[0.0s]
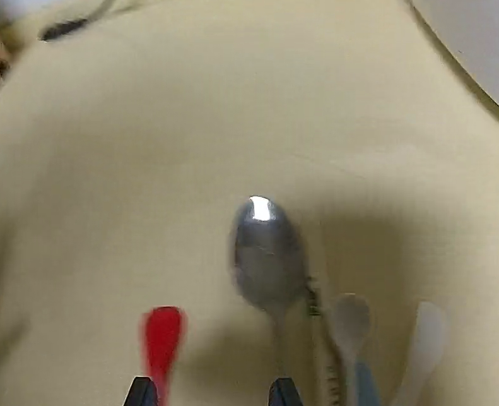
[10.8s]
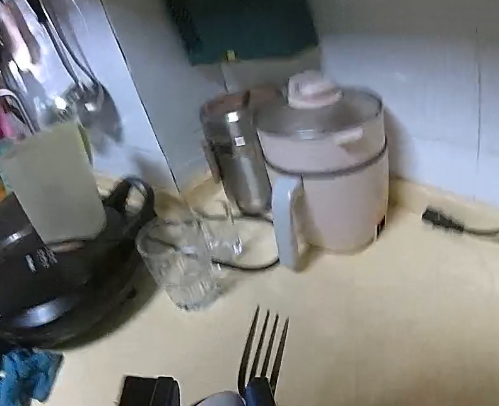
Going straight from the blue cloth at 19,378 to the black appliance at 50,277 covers 145 mm.
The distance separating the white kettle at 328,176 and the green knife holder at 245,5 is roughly 260 mm.
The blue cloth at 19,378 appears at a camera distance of 399 mm.
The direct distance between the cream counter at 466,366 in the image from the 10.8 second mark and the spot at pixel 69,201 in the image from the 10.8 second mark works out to 545 mm.
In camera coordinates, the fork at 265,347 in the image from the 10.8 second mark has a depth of 417 mm.
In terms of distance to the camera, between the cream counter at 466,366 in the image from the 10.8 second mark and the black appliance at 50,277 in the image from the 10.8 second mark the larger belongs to the black appliance.
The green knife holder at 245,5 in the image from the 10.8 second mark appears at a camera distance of 489 mm.
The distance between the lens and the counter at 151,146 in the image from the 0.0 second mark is 273 mm.
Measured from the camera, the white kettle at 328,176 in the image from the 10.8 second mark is 451 mm away.
